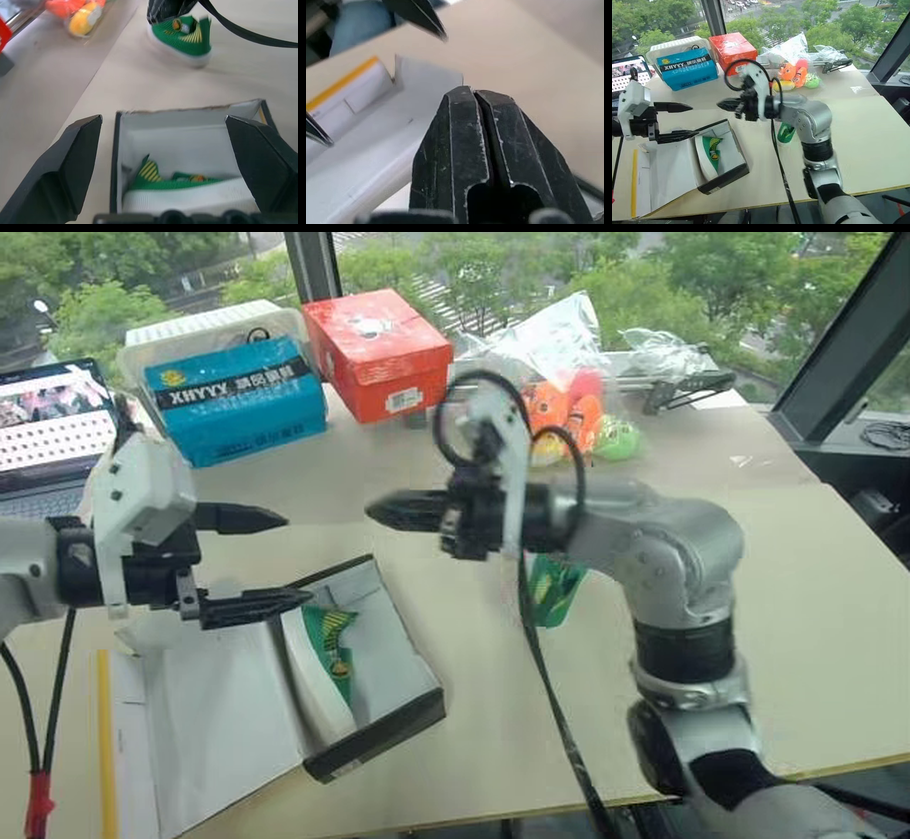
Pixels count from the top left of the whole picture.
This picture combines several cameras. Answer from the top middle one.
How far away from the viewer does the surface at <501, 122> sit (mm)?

I'd say 75 millimeters.

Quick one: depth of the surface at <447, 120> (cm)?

Its depth is about 7.5 centimeters.

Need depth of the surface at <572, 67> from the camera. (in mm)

Its depth is about 388 millimeters.

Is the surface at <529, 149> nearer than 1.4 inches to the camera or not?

Nope

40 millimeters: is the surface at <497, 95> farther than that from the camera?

Yep

